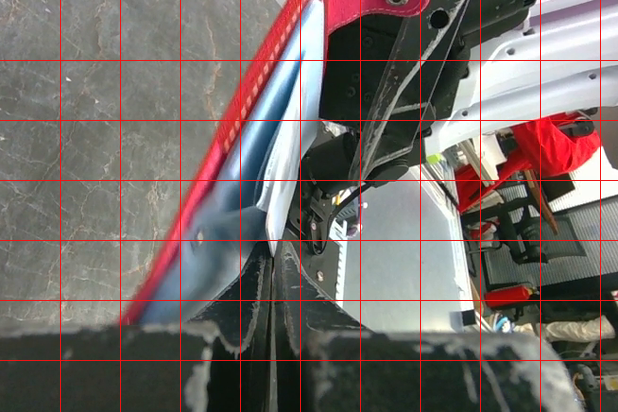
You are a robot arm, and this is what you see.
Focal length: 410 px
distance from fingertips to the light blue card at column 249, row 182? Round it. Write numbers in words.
Three centimetres
